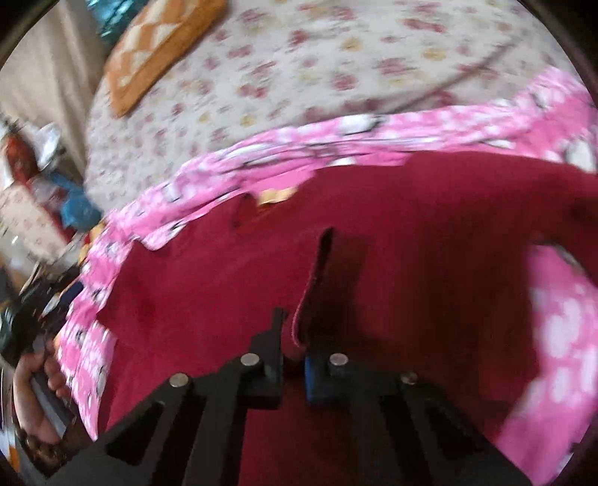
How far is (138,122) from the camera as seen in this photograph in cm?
37.9

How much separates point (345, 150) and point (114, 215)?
68.1cm

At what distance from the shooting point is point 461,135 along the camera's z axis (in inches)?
6.24

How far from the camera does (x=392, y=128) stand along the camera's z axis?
0.627 feet

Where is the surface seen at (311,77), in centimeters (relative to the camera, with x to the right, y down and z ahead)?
(2.8, -21.9, 21.7)

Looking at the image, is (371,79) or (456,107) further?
(371,79)

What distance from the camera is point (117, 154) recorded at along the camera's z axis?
0.48 metres

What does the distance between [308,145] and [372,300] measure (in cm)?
19.1

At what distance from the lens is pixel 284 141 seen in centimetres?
24.2

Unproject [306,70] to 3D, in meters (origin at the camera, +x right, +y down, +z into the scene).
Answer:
(0.022, -0.233, 0.217)

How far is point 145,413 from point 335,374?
69 millimetres

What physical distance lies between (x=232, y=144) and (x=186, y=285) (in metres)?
0.20

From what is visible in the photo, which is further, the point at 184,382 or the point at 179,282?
the point at 179,282

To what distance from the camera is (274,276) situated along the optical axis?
6.59 inches

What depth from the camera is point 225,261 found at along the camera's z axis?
0.695ft

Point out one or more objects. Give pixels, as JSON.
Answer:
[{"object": "red garment", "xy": [411, 232]}]

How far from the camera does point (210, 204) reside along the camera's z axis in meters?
0.34
